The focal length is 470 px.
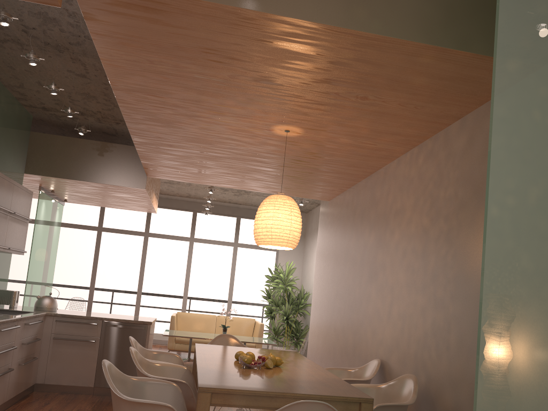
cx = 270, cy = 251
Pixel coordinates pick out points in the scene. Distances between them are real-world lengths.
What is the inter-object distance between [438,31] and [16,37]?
11.9 ft

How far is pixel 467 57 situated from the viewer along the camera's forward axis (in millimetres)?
2665

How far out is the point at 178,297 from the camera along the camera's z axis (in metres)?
10.7

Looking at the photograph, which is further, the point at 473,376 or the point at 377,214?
the point at 377,214

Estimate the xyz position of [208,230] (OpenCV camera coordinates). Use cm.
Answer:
(-143, -49, 1096)

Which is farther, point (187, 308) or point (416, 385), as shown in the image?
point (187, 308)

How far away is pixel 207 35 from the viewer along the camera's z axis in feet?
8.88

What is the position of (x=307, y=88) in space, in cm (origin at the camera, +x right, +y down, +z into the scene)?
(26, -112, 325)

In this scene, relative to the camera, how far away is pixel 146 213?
10.7 m

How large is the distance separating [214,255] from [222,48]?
8.27m

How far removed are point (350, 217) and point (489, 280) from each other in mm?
4480

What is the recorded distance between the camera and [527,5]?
4.81 feet

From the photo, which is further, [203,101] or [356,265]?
[356,265]

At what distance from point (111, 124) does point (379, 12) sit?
463cm

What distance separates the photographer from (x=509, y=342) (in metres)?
1.37

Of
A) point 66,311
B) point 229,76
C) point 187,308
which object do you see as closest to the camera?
point 229,76

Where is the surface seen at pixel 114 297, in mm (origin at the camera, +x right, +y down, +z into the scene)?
(-3463, 1032, 10498)

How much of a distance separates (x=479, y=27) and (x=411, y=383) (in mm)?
2406

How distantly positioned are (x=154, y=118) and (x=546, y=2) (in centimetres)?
329

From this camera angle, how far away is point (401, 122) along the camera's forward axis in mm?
3698

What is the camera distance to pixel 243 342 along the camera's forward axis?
7741mm

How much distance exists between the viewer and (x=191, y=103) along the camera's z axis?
3722 millimetres

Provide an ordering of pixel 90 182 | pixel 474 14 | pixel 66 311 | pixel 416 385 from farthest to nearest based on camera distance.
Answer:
pixel 90 182 → pixel 66 311 → pixel 416 385 → pixel 474 14
